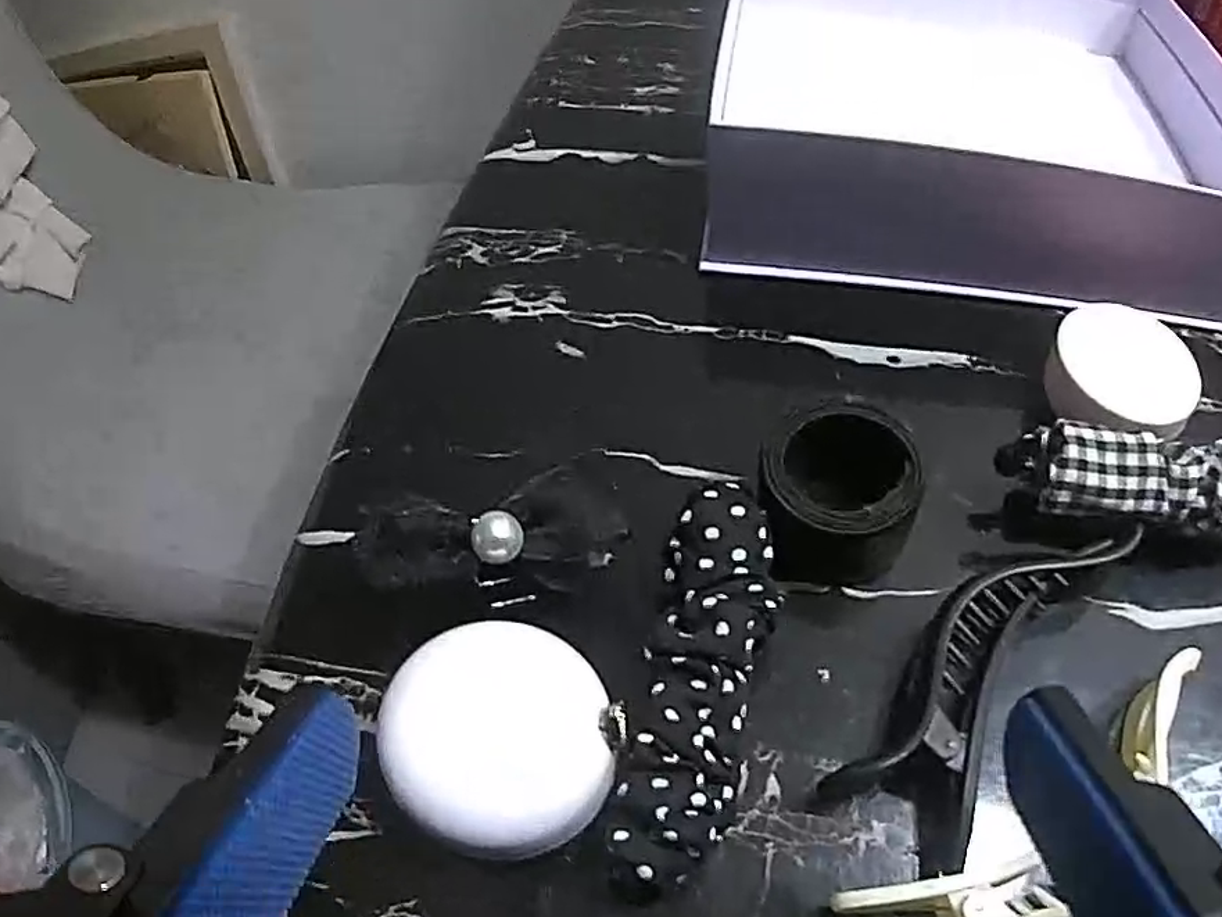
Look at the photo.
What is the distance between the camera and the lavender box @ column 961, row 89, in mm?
365

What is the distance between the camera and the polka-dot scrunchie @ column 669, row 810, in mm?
157

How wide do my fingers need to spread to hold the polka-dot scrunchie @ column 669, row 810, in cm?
2.2

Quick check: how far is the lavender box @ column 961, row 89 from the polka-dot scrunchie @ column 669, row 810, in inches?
13.6

